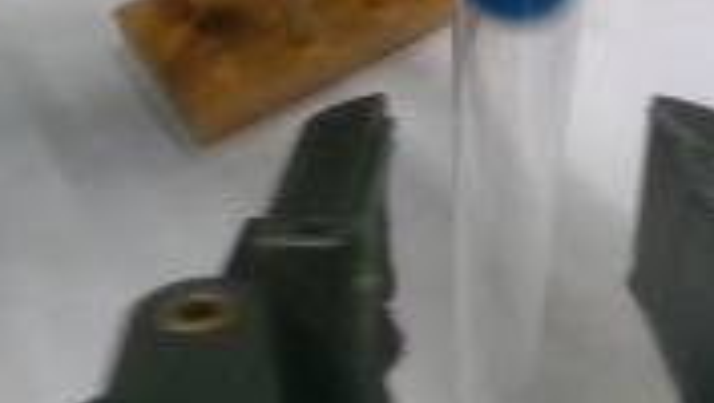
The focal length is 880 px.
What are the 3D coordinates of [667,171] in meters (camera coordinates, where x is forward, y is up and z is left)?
(0.093, 0.003, -0.034)

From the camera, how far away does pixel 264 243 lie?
0.258 ft

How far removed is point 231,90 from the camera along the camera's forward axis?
0.280 meters

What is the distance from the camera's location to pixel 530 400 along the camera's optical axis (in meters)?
0.216

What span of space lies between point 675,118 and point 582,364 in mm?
134

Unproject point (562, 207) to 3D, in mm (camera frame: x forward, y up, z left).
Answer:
(252, -2, -60)

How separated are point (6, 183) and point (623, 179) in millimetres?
191

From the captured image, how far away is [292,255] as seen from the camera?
78mm

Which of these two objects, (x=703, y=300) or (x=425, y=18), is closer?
(x=703, y=300)

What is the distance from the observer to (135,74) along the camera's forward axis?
310mm

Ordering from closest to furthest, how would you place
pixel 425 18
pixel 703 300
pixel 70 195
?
1. pixel 703 300
2. pixel 70 195
3. pixel 425 18

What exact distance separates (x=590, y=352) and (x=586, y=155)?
6.7 centimetres

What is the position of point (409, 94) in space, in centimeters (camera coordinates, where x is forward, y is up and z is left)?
(28.9, 3.6, -1.8)

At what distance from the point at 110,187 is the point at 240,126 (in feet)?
0.143

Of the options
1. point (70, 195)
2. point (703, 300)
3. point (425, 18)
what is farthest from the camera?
point (425, 18)

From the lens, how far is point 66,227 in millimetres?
270

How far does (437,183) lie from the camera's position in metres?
0.263

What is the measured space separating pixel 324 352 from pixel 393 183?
0.186 meters

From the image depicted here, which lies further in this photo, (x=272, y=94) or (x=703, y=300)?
(x=272, y=94)

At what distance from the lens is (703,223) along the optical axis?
3.29 inches

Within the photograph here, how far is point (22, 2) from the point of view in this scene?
346 millimetres
